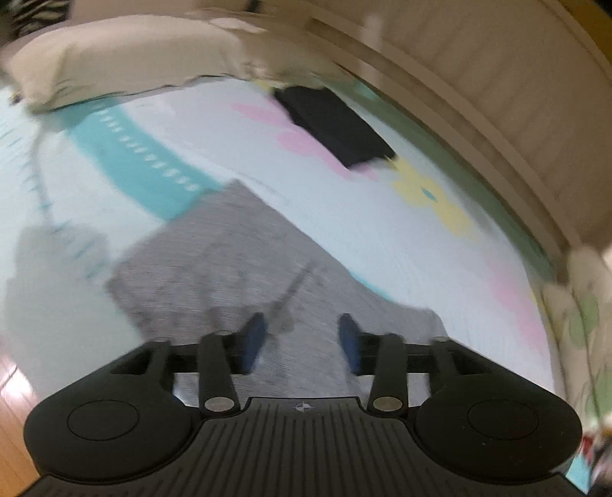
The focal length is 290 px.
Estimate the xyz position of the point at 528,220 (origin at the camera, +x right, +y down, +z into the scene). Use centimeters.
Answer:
(104.2, -16.2, 102.7)

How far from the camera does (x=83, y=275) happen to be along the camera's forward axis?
0.517ft

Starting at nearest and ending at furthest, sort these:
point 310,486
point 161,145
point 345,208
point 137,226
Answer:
point 310,486 → point 137,226 → point 161,145 → point 345,208

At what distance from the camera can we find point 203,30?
1.355 feet

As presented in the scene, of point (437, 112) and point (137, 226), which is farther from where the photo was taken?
point (437, 112)

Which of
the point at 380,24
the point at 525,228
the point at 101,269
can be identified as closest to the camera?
the point at 101,269

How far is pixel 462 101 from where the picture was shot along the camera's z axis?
92.9 centimetres

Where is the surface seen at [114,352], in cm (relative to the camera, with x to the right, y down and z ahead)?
(-12.0, 6.1, 14.2)

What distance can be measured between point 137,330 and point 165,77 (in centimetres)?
44.1

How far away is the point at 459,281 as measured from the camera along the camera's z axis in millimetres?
442

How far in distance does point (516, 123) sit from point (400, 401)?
52.57 inches

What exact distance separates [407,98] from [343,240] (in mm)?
999

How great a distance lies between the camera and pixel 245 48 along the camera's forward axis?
21.42 inches

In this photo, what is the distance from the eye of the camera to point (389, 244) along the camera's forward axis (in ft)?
1.31

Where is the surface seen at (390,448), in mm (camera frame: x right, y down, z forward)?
(17, 39, 46)

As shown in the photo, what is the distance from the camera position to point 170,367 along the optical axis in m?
0.08

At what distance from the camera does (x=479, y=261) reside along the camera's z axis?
55.2 centimetres

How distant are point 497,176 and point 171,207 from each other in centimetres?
127.7

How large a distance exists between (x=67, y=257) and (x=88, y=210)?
2.11 inches

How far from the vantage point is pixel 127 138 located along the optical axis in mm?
270

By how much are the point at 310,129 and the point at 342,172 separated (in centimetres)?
11.3

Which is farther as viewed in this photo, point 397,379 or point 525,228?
point 525,228

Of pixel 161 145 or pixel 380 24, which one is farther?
pixel 380 24
